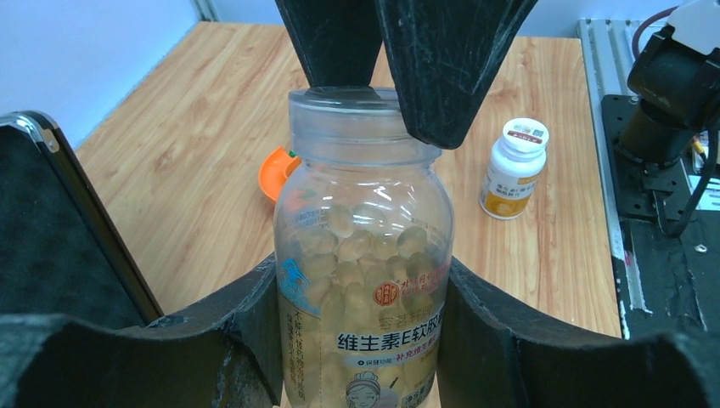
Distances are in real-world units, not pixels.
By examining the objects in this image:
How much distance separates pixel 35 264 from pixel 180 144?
288mm

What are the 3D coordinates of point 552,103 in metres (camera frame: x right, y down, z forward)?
(0.256, -0.144, 0.503)

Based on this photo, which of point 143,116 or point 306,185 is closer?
point 306,185

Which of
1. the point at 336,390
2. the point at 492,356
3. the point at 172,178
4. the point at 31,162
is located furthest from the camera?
the point at 172,178

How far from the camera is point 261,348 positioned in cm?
9.0

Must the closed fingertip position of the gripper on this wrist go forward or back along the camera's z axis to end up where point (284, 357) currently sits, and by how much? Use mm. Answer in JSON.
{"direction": "back", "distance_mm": 40}

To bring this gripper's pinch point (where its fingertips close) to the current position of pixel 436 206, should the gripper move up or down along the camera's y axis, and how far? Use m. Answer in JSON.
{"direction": "up", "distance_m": 0.018}

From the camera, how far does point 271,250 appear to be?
40.3 cm

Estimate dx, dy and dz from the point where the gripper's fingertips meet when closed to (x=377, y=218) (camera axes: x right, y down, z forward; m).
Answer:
(0.004, -0.015, -0.067)

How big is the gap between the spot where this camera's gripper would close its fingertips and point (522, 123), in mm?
251

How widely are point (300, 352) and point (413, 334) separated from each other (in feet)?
0.098

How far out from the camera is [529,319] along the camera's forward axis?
0.078 meters

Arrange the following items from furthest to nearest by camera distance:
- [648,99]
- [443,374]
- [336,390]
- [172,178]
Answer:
[172,178] → [648,99] → [443,374] → [336,390]

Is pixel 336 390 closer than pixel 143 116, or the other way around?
pixel 336 390

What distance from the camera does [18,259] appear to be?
0.863 feet

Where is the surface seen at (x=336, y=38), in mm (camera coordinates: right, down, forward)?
(-9, -48, 105)

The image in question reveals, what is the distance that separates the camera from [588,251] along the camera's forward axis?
36.8cm

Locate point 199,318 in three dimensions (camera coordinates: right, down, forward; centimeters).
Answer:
(-3.4, 2.2, 7.4)

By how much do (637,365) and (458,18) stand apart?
59 mm

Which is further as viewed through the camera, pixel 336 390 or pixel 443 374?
pixel 443 374

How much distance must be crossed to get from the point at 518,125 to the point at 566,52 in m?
0.339

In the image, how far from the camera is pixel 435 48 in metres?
0.065

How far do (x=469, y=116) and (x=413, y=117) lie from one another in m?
0.012

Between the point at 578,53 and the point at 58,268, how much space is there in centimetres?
69.3

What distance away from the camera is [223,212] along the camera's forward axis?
0.441 meters

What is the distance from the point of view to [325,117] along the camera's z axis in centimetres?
7.9

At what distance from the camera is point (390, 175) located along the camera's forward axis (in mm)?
83
